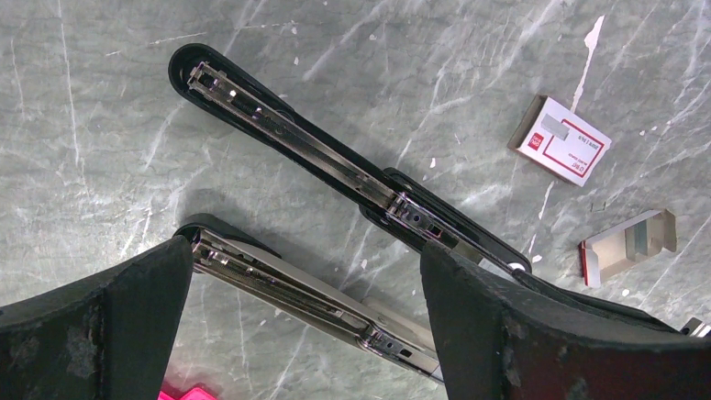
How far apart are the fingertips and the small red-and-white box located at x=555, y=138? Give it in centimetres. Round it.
21
